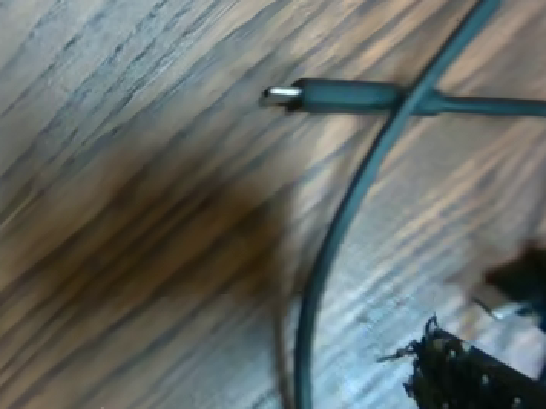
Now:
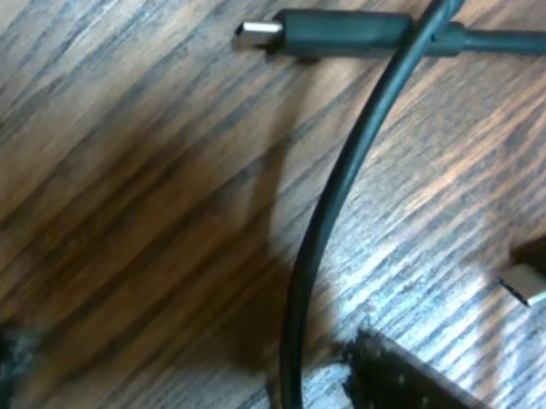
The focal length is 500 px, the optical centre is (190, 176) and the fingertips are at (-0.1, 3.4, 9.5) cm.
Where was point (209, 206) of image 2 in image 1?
[237, 230]
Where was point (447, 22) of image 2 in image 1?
[429, 90]
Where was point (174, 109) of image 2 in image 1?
[212, 151]
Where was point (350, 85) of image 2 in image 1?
[353, 135]
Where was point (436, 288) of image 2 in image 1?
[422, 304]
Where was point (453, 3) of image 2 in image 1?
[434, 77]
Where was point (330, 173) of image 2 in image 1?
[338, 207]
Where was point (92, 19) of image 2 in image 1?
[149, 79]
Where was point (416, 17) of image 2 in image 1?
[405, 85]
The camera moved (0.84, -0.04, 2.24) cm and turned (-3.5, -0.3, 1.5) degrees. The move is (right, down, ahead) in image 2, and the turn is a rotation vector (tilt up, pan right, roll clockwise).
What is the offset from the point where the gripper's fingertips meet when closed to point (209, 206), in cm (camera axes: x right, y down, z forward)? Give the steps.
Same point in image 1: (237, 230)
Lens distortion: small
Corrected for the turn = (237, 230) rotated by (3.5, 0.3, -1.5) degrees = (240, 198)
Disparity in x = 240 - 209 = 31 px
Pixels from centre = 240 - 190 = 50 px
Depth = (focal length * move right - pixels from centre * move ahead) / disparity = (500 * 0.84 - 50 * 2.24) / 31 = (420 - 112) / 31 = 308 / 31 = 9.9 cm
Right of the camera = (x - centre x) * depth / focal length = (209 - 190) * 9.9 / 500 = 0.4 cm
Down from the camera = (y - centre y) * depth / focal length = (206 - 176) * 9.9 / 500 = 0.6 cm
Offset = (right, down, depth) - fingertips = (0.4, 0.6, 9.9) - (-0.1, 3.4, 9.5) = (0.5, -2.8, 0.4) cm
Is that point where the fingertips would close? no
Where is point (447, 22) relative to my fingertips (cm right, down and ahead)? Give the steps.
Same point in image 1: (429, 90)
Lens distortion: small
Corrected for the turn = (429, 90) rotated by (3.5, 0.3, -1.5) degrees = (433, 52)
Disparity in y = 52 - 22 = 30 px
Pixels from centre = 52 - 176 = -124 px
Depth = (focal length * move down - pixels from centre * move ahead) / disparity = (500 * (-0.04) - (-124) * 2.24) / 30 = (-20 - (-277.76)) / 30 = 257.76 / 30 = 8.6 cm
Right of the camera = (x - centre x) * depth / focal length = (447 - 190) * 8.6 / 500 = 4.4 cm
Down from the camera = (y - centre y) * depth / focal length = (22 - 176) * 8.6 / 500 = -2.6 cm
Offset = (right, down, depth) - fingertips = (4.4, -2.6, 8.6) - (-0.1, 3.4, 9.5) = (4.5, -6.0, -0.9) cm
Is that point where the fingertips would close? no
